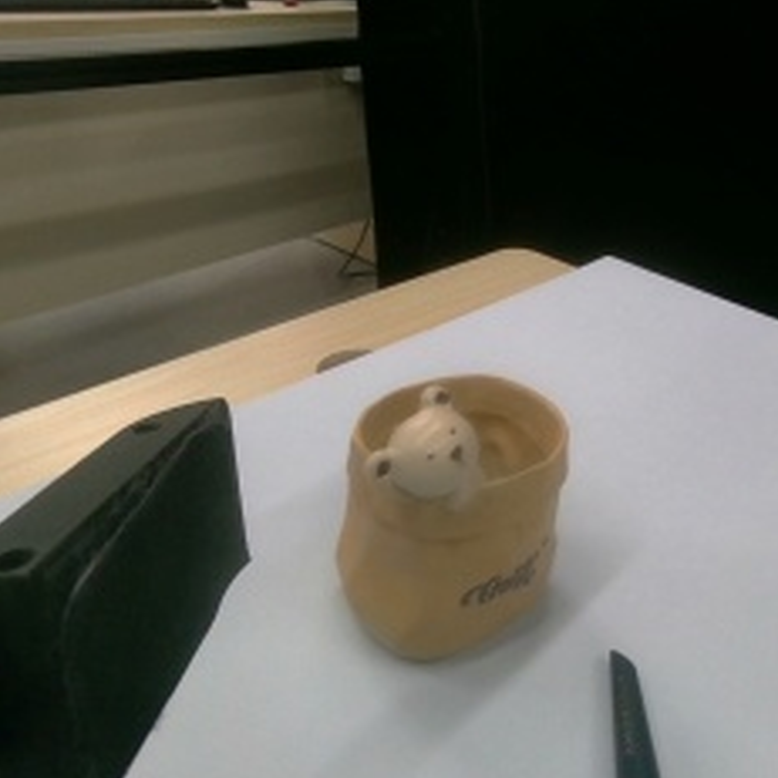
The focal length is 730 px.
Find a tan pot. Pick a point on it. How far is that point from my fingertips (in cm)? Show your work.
Where the fingertips would meet: pixel (562, 422), depth ≈ 11.2 cm
Tan pot: pixel (442, 564), depth ≈ 23.5 cm
Ahead = object depth - fingertip depth = 23.5 - 11.2 = 12.3 cm
Right of the fingertips ≈ -2.7 cm
Down from the fingertips ≈ 5.3 cm
Distance = √(ahead² + right² + down²) = √(12.3² + (-2.7)² + 5.3²) = 13.7 cm
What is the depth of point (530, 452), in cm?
27.9
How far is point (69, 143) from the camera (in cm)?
128.2
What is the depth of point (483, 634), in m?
0.259
